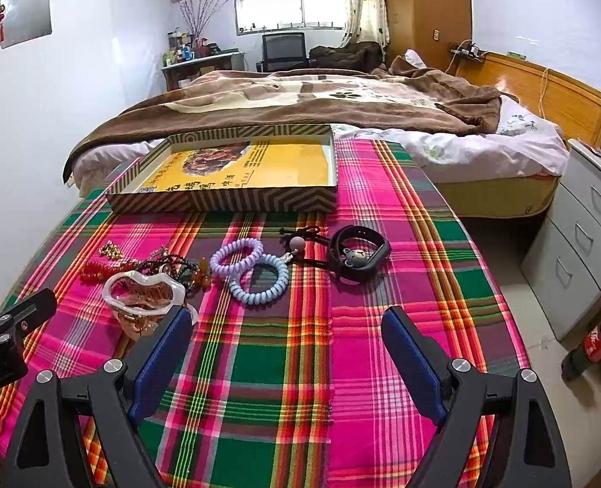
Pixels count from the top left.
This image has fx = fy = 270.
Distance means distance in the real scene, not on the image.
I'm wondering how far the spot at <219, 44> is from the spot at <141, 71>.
93.2 cm.
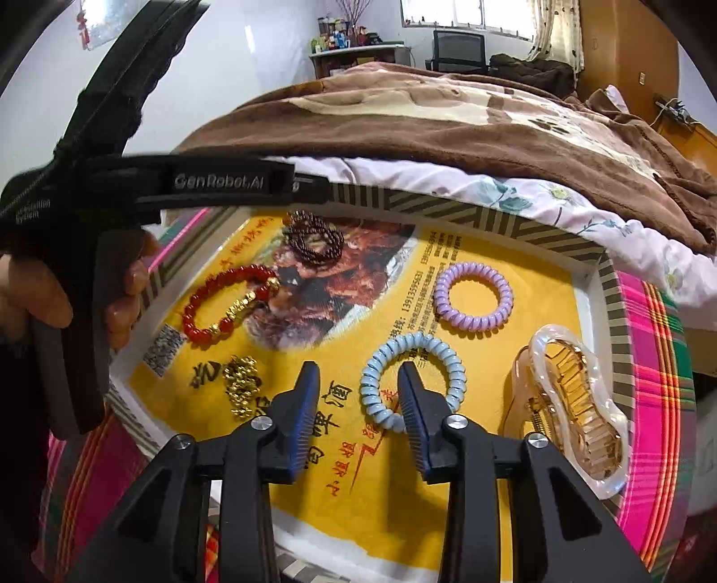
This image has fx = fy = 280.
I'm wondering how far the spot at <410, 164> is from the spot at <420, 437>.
40.0 cm.
